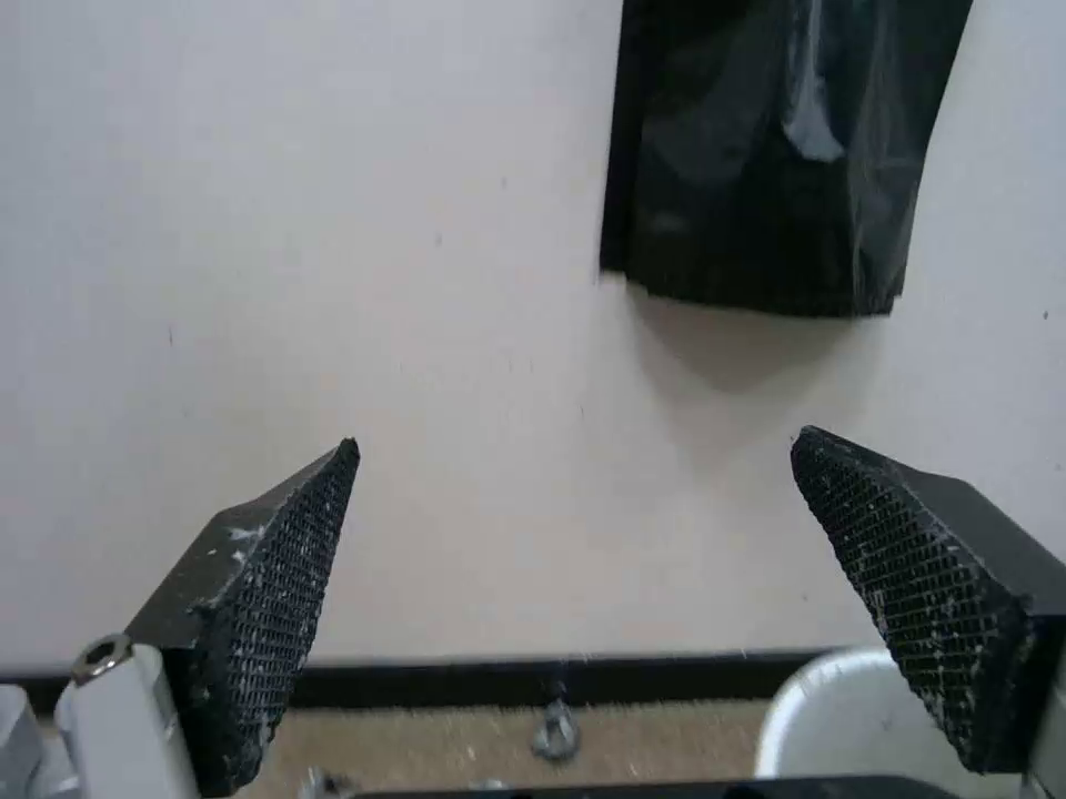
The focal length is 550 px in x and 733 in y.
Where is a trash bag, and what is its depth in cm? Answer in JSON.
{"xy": [772, 129], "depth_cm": 43.0}
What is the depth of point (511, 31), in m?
0.47
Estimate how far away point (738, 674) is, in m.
0.67
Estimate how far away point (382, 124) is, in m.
0.48
